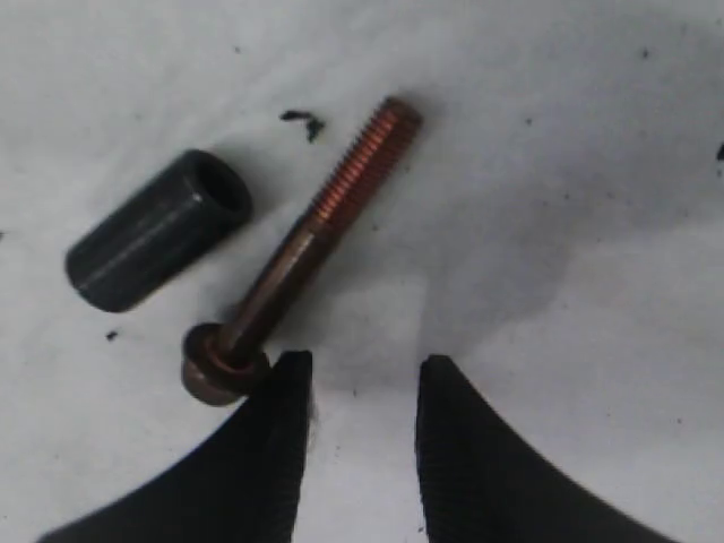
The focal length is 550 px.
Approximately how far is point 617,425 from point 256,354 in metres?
0.089

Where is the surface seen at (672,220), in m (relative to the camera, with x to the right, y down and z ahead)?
(0.062, -0.006, 0.112)

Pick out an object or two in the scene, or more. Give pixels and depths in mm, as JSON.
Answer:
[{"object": "sleeve", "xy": [158, 230], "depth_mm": 103}, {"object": "bolt", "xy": [306, 242], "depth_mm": 110}]

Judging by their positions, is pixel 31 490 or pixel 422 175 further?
pixel 31 490

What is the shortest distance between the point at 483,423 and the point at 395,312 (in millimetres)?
43

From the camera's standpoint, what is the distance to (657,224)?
0.113 meters

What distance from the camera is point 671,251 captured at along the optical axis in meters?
0.115

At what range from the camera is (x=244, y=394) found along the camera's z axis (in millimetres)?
118

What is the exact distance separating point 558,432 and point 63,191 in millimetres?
127

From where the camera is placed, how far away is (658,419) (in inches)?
5.29

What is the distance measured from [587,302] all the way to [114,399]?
0.383ft

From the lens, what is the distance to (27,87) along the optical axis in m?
0.107

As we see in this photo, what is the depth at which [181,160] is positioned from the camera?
102 millimetres

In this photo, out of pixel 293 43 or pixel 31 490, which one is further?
pixel 31 490

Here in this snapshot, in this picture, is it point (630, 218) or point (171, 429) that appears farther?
point (171, 429)

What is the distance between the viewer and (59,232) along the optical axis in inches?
4.75

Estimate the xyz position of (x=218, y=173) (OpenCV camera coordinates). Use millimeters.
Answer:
(-28, -14, 108)

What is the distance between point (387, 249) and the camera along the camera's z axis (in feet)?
0.389
